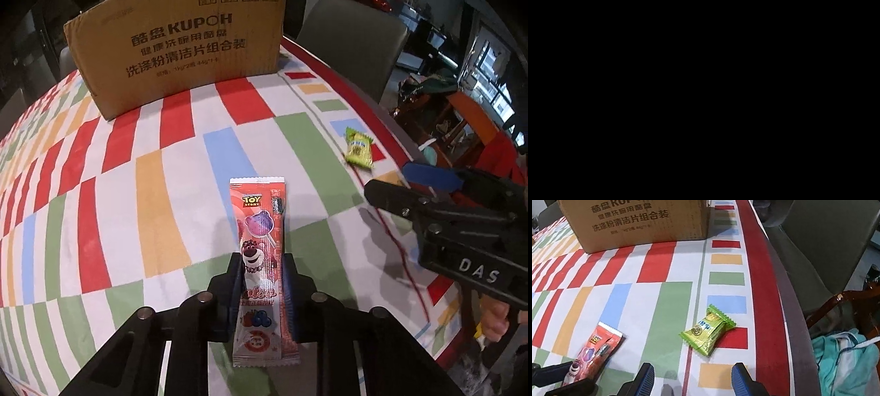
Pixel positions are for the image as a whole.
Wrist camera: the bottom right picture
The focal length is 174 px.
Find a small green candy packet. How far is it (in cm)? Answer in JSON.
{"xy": [707, 333], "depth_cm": 14.6}
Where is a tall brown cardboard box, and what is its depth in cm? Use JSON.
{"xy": [640, 207], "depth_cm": 19.7}
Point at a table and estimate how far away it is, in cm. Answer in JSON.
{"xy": [648, 272], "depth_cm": 21.9}
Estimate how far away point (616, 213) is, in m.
0.204
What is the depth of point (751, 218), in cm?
27.5
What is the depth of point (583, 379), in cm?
13.3
